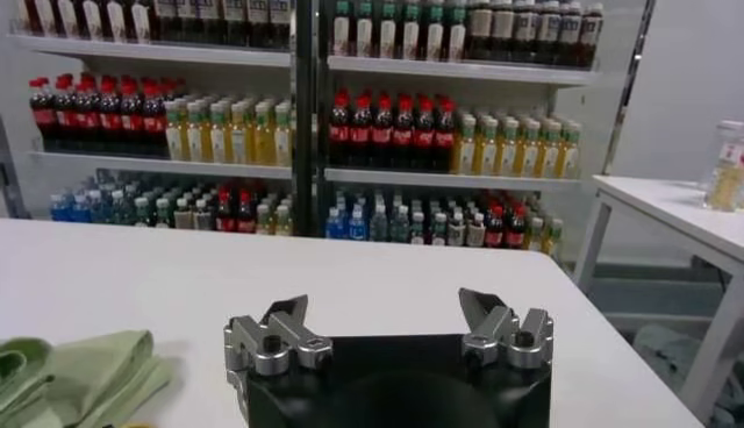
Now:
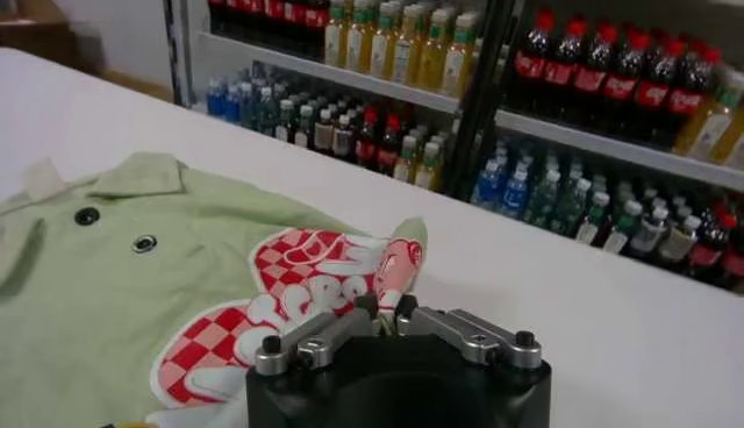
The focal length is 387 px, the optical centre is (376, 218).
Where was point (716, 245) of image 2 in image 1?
[497, 229]
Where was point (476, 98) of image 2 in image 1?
[303, 163]
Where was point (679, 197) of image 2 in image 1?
[470, 202]
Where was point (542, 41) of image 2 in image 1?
[342, 114]
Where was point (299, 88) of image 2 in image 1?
[150, 185]
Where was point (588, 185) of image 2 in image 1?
[407, 209]
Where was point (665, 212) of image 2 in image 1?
[460, 214]
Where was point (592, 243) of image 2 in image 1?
hidden
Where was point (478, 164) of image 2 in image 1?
[321, 213]
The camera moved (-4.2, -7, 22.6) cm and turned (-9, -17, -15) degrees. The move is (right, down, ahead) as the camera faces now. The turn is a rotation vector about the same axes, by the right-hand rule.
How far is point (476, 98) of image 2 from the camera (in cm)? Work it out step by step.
Same point in image 1: (303, 163)
Lens distortion: small
Without the rotation = (303, 163) rotated by (9, 17, 15) degrees = (443, 97)
Shift in x = 443 - 476 = -33 px
Pixels from centre = 443 - 376 = 67 px
Depth = (focal length * move right - pixels from centre * move ahead) / shift = (387 * (-4.2) - 67 * 22.6) / (-33) = (-1625.4 - 1514.2) / (-33) = -3139.6 / (-33) = 95.1 cm
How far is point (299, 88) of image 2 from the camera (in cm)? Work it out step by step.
Same point in image 1: (150, 185)
Lens distortion: small
Without the rotation = (150, 185) rotated by (9, 17, 15) degrees = (301, 91)
Shift in y = 91 - 88 = 3 px, too small to triangulate
Estimated depth: about 139.6 cm
